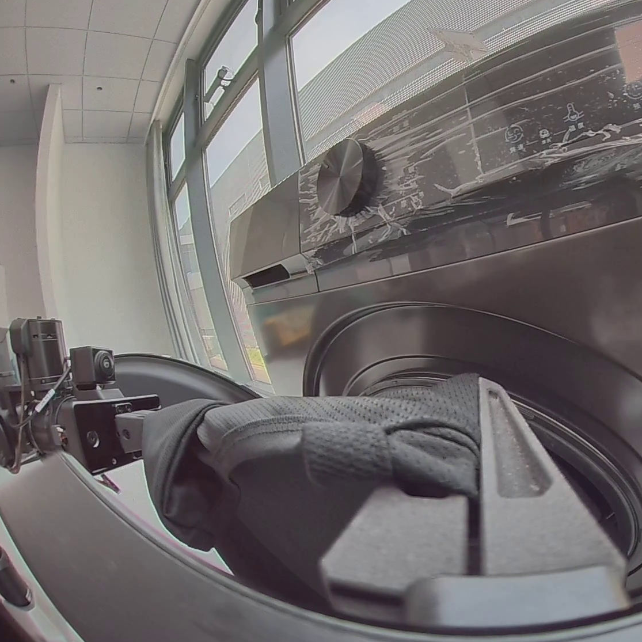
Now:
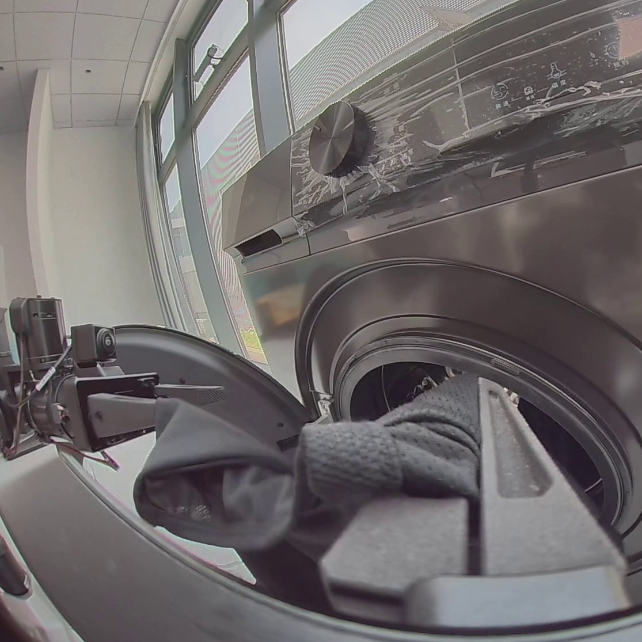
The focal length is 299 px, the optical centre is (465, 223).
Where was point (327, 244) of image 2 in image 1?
[336, 283]
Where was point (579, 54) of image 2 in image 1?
[597, 94]
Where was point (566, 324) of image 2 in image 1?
[582, 370]
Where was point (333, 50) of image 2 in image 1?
[341, 73]
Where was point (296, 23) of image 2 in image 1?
[305, 45]
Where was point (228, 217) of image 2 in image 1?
[236, 247]
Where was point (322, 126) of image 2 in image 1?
[330, 164]
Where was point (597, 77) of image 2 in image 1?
[617, 120]
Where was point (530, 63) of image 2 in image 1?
[545, 104]
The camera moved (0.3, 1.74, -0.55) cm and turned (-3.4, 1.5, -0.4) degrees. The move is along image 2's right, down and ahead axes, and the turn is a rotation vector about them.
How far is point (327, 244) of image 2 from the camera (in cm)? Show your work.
In image 1: (336, 283)
Lens distortion: too large to triangulate
Estimated depth ≈ 25.2 cm
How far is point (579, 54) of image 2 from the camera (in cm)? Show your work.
In image 1: (597, 94)
Lens distortion: too large to triangulate
Estimated depth ≈ 14.4 cm
